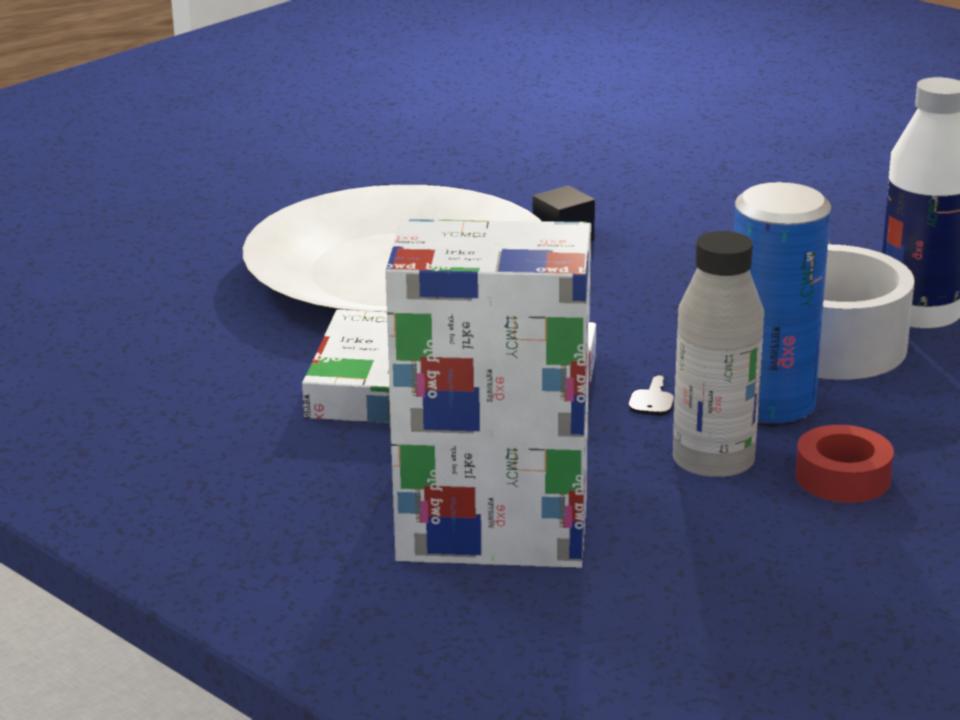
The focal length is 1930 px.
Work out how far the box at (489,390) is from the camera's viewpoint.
About 0.947 meters.
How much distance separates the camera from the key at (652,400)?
About 1.143 meters.
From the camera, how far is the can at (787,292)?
About 1.076 meters.
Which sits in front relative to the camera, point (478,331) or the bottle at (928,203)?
Point (478,331).
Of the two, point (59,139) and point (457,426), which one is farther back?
Point (59,139).
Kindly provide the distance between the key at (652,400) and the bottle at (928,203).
About 0.218 meters.
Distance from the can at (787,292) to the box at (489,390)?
About 0.217 meters.
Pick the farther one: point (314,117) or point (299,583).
Point (314,117).
